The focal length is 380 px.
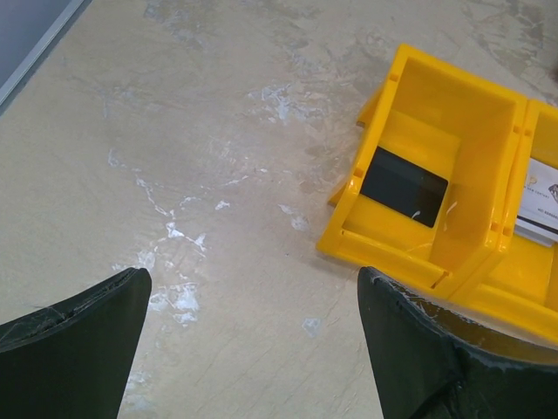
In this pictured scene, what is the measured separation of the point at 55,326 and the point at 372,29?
16.62 inches

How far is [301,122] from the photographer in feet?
1.22

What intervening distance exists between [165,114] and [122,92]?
0.154 ft

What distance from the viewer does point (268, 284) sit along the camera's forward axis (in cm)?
33.0

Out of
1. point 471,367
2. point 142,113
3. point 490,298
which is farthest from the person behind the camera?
point 142,113

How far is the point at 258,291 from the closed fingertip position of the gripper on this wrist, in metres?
0.19

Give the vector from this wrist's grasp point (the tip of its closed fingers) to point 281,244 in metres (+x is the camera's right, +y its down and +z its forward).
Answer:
(0.012, 0.006, 0.192)

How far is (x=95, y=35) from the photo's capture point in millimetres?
365

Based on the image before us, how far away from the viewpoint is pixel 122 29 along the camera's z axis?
0.37 meters

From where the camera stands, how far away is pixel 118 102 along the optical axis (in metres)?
0.35

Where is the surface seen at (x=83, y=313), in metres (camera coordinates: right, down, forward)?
(-0.050, 0.026, 0.093)

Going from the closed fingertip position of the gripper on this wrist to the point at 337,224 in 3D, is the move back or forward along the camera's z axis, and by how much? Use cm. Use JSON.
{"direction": "forward", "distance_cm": 14.7}

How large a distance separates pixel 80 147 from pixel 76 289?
0.418ft

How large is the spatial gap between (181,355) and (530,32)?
1.672 ft

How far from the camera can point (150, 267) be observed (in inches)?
12.61

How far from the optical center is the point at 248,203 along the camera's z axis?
34.4 centimetres

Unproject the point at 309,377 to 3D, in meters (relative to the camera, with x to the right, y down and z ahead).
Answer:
(0.025, 0.143, 0.317)

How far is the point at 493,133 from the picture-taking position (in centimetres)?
32.9

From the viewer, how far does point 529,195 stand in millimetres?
363

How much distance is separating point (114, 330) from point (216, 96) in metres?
0.29

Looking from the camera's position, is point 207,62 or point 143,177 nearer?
point 143,177

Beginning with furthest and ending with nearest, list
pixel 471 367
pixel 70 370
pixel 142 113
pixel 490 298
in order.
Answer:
pixel 142 113
pixel 490 298
pixel 70 370
pixel 471 367

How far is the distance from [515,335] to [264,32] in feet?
1.26

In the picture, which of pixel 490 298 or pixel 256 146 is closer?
pixel 490 298

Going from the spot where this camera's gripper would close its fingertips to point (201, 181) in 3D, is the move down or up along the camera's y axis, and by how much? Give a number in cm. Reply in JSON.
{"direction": "up", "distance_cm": 5.2}

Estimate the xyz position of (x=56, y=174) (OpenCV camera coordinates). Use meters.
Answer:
(-0.199, -0.031, 0.328)

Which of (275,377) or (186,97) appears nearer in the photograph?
(275,377)
